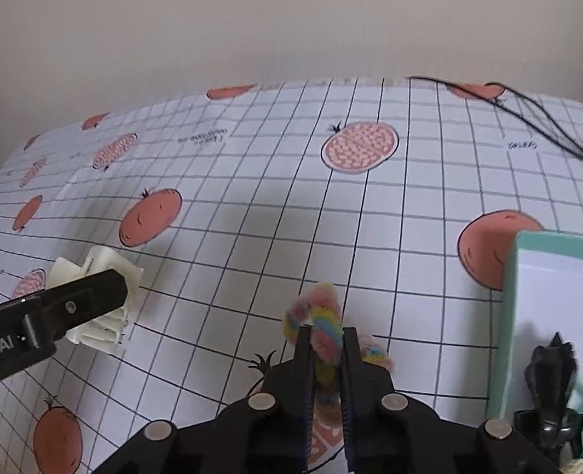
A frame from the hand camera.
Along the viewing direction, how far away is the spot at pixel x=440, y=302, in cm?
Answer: 17.9
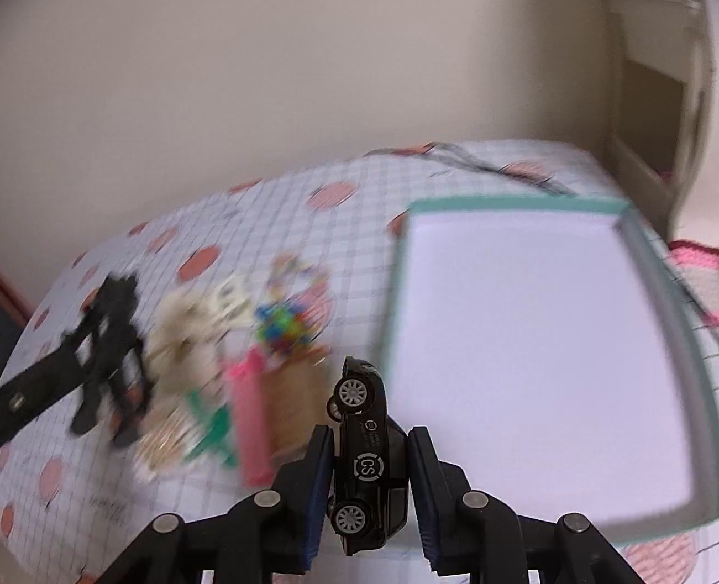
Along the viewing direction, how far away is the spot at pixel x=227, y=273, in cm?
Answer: 37.7
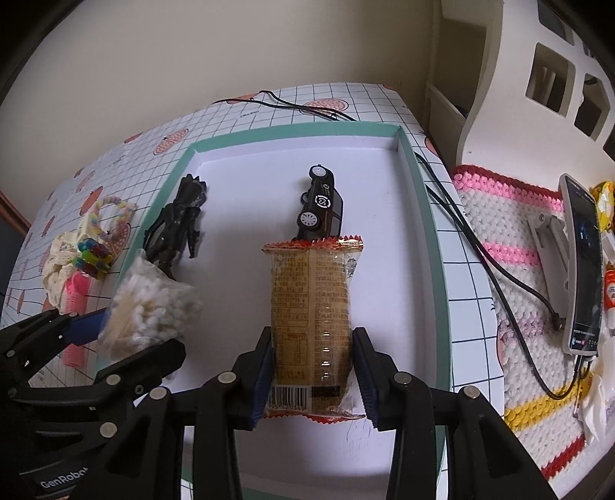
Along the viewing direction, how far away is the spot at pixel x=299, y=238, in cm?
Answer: 13.8
